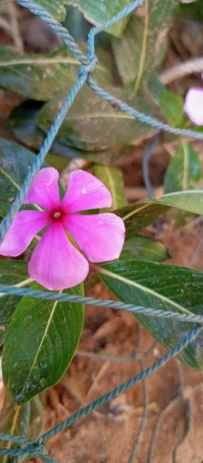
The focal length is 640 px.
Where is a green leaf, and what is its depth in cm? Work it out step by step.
Position in the image: (96, 120)
Edges: (37, 119), (154, 131)
Apparent span = √((154 - 37)² + (131 - 119)²) = 118 px
Physical span ≈ 5.5 cm
Depth = focal length × physical span / apparent span = 640 × 5.5 / 118 = 29.8 cm
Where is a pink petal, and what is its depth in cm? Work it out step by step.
Position in the image: (57, 261)
Edges: (47, 228), (65, 288)
Apparent span = √((65 - 47)² + (288 - 228)²) = 63 px
Physical span ≈ 2.1 cm
Depth = focal length × physical span / apparent span = 640 × 2.1 / 63 = 21.3 cm
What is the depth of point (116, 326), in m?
0.32
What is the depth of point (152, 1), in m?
0.30
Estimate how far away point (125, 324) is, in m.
0.32
